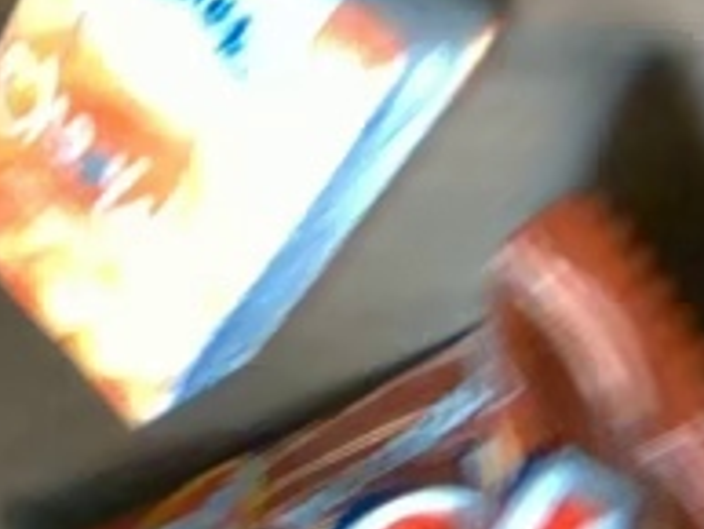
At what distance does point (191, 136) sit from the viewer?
0.477ft

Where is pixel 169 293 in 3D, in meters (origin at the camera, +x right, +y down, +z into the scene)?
(-0.025, 0.004, 0.158)

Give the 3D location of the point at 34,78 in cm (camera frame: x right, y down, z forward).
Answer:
(-4.3, -2.5, 15.7)

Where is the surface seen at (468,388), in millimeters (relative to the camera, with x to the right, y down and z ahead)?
(15, 17, 167)

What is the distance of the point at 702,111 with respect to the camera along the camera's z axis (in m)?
0.144

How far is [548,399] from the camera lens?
0.134 meters

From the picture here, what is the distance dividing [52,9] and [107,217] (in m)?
0.029

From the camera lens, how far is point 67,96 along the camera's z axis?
0.504 feet

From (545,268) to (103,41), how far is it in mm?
60

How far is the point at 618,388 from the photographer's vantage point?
5.23 inches

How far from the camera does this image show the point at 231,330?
16.4 centimetres

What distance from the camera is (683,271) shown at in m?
0.152

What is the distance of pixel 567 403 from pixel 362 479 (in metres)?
0.045

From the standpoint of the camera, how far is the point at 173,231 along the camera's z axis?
0.153 meters

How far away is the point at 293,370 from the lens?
0.621 ft
